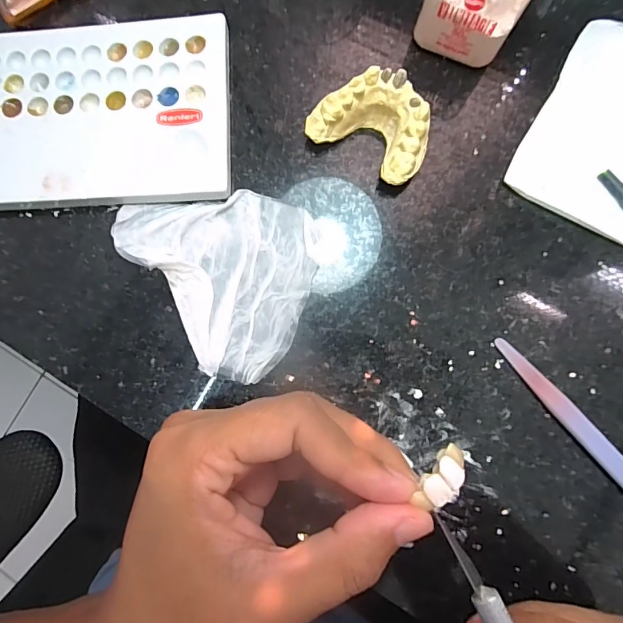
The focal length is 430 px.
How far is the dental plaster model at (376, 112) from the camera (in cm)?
19.9
